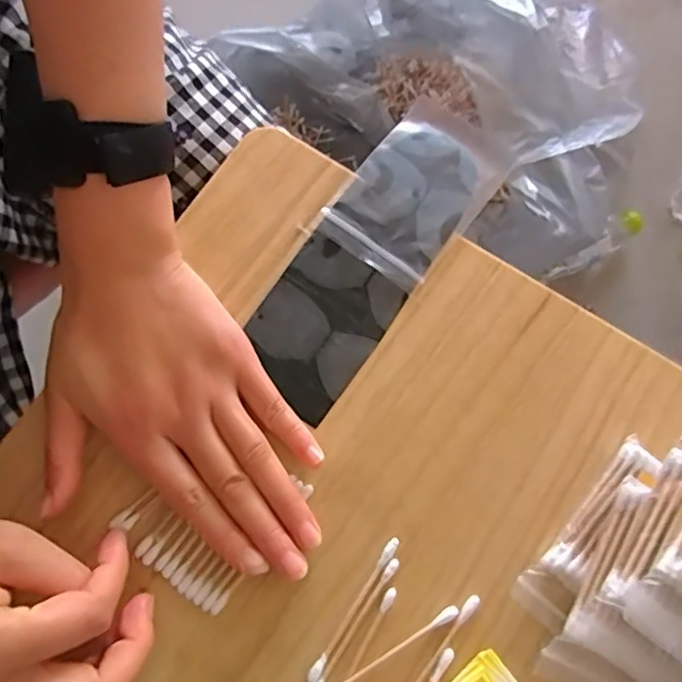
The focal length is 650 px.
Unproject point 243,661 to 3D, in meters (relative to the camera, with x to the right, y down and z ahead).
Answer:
(-0.045, 0.146, 0.294)

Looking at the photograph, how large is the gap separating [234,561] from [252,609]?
27 millimetres

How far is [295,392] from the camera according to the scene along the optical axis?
1.074 ft

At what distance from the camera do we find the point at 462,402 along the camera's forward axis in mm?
329

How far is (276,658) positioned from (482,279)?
21.2 cm

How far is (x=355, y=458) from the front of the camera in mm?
316

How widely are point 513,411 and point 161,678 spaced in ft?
0.68

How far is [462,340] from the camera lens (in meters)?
0.34

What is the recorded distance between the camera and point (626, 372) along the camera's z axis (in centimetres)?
33.6

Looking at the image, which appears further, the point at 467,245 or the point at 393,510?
the point at 467,245

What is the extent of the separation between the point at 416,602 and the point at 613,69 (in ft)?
2.81

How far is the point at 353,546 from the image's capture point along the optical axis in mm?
305

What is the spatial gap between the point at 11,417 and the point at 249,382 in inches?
7.41

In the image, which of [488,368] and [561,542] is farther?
[488,368]

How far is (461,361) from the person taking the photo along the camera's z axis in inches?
13.15

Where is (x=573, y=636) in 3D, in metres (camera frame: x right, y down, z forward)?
(0.096, 0.122, 0.273)

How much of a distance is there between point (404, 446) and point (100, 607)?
15.3 cm

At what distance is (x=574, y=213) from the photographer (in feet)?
2.44

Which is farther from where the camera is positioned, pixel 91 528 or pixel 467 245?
pixel 467 245

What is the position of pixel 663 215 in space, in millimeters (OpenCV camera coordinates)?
(463, -180, 951)

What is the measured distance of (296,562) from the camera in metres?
0.29
